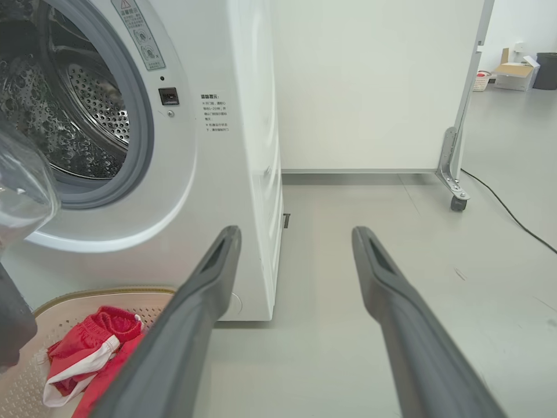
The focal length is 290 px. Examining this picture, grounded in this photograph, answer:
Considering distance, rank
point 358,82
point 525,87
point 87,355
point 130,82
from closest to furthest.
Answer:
point 130,82 < point 87,355 < point 358,82 < point 525,87

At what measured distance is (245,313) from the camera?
50.2 centimetres

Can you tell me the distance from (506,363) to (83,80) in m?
0.96

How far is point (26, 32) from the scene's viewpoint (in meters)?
0.50

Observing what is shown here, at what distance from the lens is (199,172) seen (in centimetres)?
35.1

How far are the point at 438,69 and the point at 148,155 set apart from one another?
76.6 centimetres

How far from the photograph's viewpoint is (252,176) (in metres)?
0.36

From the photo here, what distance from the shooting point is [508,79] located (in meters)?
2.15

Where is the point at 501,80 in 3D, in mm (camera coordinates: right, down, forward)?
(1771, -1023, 2179)

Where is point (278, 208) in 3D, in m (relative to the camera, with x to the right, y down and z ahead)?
(0.000, -0.002, 0.677)

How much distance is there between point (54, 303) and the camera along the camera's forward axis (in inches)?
17.52

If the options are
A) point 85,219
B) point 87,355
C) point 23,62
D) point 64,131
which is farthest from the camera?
point 64,131

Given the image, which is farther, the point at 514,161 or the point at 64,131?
the point at 514,161

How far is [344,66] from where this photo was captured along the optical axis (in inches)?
29.93

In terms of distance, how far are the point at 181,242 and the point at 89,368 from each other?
192mm

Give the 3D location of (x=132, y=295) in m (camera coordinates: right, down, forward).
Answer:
(-0.237, 0.140, 0.466)

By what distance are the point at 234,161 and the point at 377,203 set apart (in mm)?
652

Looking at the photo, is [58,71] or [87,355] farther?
[58,71]

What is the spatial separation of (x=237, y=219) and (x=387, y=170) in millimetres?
701

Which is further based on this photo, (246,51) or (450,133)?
(450,133)

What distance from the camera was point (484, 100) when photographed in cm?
189.7

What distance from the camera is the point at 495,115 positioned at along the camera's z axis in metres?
1.60

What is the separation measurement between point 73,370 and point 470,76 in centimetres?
103.5
